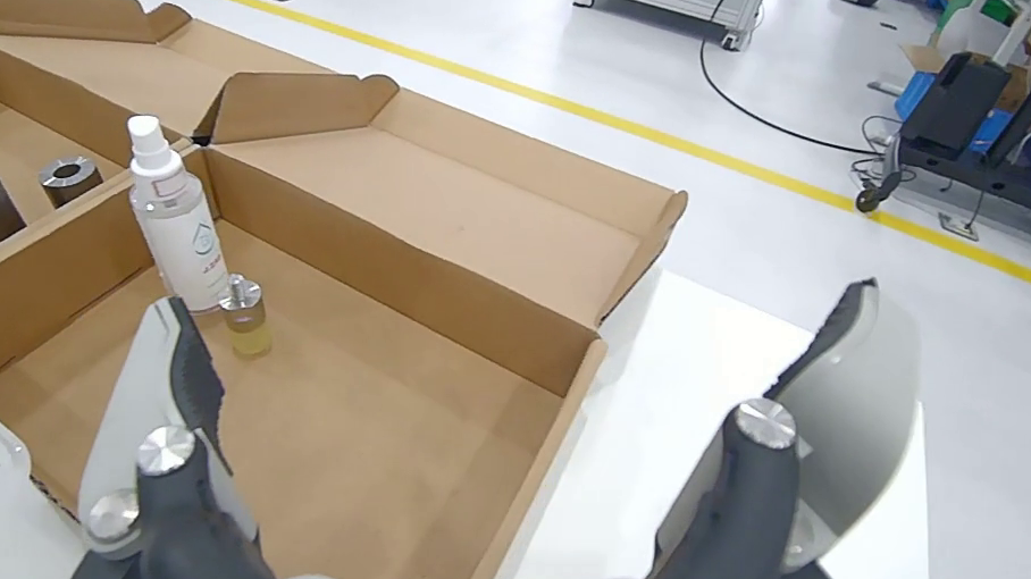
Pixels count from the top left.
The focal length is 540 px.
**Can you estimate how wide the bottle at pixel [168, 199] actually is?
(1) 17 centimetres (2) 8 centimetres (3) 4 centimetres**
3

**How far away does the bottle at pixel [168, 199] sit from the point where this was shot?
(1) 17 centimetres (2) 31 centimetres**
2

